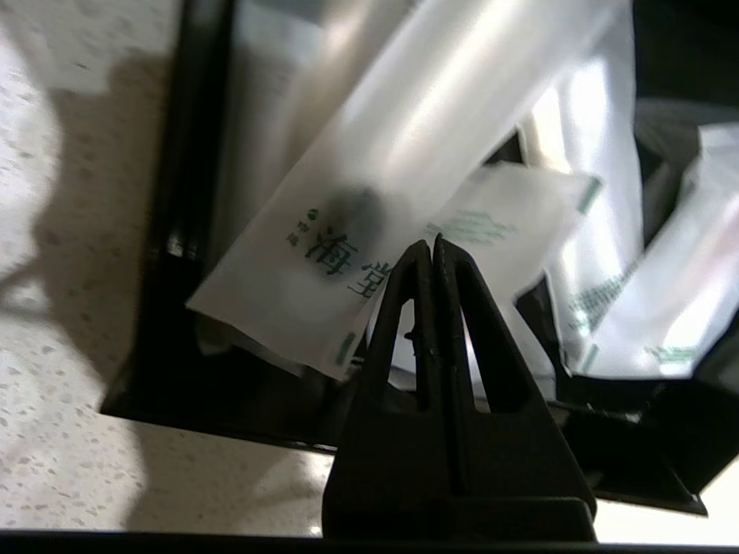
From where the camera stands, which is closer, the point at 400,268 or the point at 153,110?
the point at 400,268

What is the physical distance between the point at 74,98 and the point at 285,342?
0.295 feet

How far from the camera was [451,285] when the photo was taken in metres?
0.113

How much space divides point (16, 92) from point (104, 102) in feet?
0.073

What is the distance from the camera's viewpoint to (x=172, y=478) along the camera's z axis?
0.209 m

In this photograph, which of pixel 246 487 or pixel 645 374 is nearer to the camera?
pixel 645 374

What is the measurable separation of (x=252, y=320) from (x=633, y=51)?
126 mm

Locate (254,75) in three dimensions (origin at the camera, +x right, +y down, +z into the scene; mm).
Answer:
(-28, -50, 125)

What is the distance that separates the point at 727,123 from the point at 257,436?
16.4 cm

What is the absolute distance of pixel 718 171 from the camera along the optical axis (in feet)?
0.441

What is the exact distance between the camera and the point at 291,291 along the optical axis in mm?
140

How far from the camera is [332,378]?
167 mm

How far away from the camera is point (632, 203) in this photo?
0.146 meters

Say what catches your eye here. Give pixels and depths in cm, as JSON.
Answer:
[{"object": "long translucent packet", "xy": [390, 176], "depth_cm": 12.7}]

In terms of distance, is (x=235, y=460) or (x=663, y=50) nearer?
(x=663, y=50)

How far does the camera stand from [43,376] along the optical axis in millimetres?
182

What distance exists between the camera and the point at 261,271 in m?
0.137

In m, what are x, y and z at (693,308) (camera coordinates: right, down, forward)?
(0.104, 0.010, 0.156)
